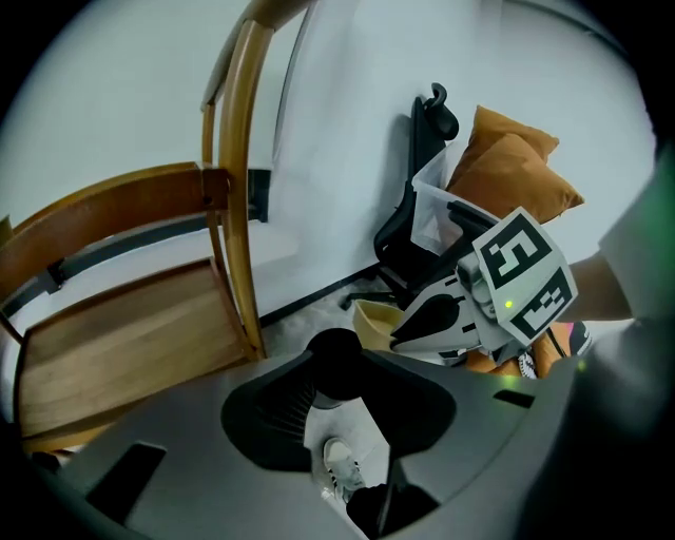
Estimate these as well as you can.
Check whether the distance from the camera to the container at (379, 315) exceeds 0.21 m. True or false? True
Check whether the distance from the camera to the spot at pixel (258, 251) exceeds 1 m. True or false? False
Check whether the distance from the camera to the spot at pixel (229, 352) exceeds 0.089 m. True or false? True
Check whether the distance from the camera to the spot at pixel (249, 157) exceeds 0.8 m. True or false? False
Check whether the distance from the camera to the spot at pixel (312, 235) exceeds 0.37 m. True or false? True
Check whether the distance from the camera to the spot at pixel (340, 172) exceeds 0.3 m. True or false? True
